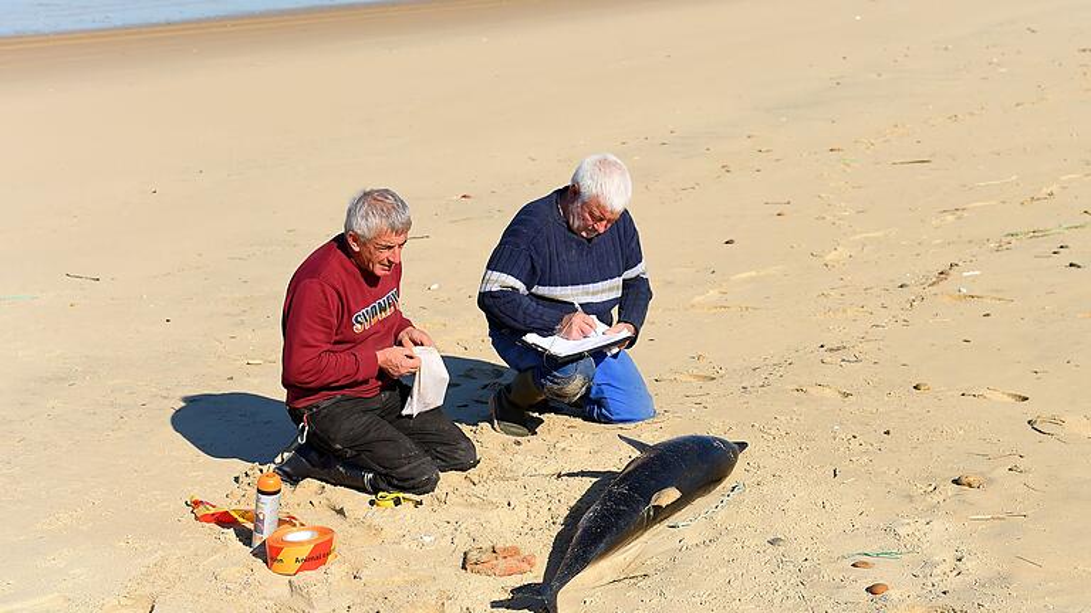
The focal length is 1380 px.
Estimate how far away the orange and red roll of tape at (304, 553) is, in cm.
532.8
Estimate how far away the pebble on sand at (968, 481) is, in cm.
562.1
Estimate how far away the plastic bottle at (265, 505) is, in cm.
550.8
